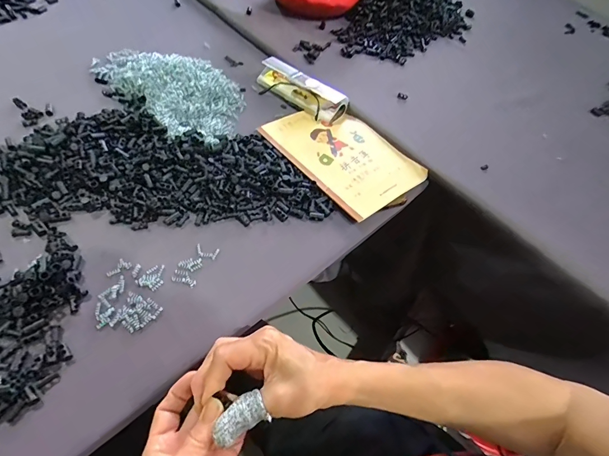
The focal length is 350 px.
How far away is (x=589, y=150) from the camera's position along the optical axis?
0.74 metres

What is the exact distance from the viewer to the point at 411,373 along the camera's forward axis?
0.31 meters

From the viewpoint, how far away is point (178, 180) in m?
0.43

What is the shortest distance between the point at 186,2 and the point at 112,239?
1.875ft

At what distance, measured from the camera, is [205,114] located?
0.52 m

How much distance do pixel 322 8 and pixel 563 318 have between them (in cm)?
66.3

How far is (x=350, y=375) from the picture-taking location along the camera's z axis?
0.970ft

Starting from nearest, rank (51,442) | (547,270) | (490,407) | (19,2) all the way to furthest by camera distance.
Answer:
1. (51,442)
2. (490,407)
3. (547,270)
4. (19,2)

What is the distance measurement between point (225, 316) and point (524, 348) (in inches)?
19.12

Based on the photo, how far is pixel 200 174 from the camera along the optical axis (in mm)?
441

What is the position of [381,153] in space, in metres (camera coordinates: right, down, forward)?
(0.111, -0.107, 0.505)

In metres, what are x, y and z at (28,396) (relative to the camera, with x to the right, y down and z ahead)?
(-0.228, 0.140, 0.291)

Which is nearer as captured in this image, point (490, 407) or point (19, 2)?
point (490, 407)

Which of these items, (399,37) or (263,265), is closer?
(263,265)

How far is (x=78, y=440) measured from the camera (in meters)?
0.28

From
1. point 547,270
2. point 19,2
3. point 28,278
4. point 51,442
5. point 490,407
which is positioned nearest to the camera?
point 51,442

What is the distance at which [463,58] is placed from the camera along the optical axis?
30.87 inches

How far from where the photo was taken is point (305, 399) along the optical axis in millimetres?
273

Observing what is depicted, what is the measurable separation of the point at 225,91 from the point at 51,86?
0.837 ft

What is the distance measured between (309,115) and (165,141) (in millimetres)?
210

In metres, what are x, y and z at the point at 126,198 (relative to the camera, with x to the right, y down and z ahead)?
(-0.208, -0.034, 0.410)

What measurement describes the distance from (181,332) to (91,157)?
9.67 inches

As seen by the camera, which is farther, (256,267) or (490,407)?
(256,267)
